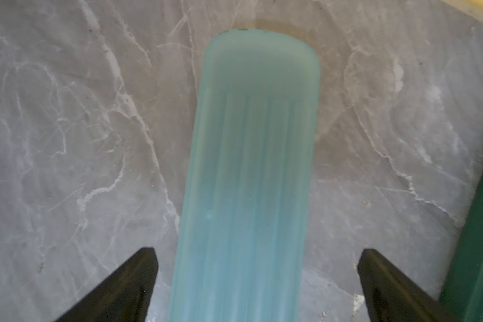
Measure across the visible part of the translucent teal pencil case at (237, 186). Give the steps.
True size ≈ 8.3 cm
Edges: (187, 180), (308, 195)
Size in the image = √((308 − 187)² + (195 − 180)²) = 122 px
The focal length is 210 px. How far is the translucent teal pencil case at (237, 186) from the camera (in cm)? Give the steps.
Distance from the camera = focal length × true size ÷ size in the image = 210 × 8.3 ÷ 122 = 14.3 cm
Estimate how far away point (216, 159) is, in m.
0.146
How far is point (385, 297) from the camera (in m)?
0.078
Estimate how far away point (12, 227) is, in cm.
13.4
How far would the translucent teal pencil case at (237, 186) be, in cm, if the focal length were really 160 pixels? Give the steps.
Distance from the camera = focal length × true size ÷ size in the image = 160 × 8.3 ÷ 122 = 10.9 cm
